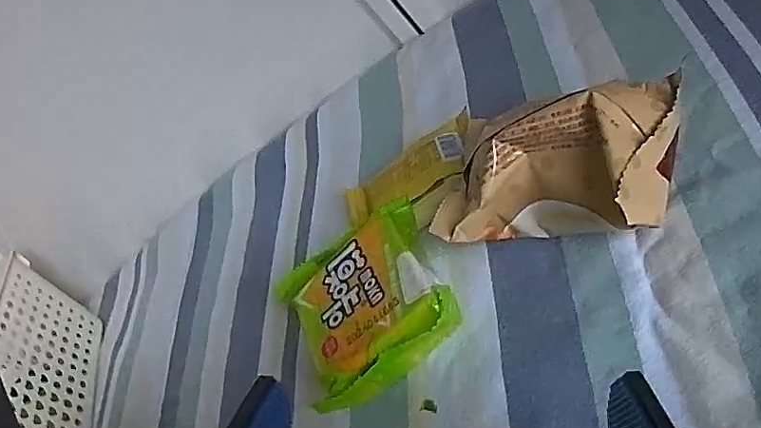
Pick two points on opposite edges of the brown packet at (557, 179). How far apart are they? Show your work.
Actual span ≈ 5.1 cm
Opposite edges: (550, 100), (563, 234)
Span in the image = √((563 - 550)² + (234 - 100)²) = 135 px
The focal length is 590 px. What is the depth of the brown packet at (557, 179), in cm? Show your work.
Depth = focal length · actual span / span in the image = 590 · 5.1 / 135 = 22.3 cm
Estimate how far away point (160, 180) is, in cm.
42.4
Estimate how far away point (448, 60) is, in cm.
33.8
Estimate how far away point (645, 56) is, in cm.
25.3
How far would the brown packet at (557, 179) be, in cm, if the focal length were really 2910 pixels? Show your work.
Depth = focal length · actual span / span in the image = 2910 · 5.1 / 135 = 109.9 cm
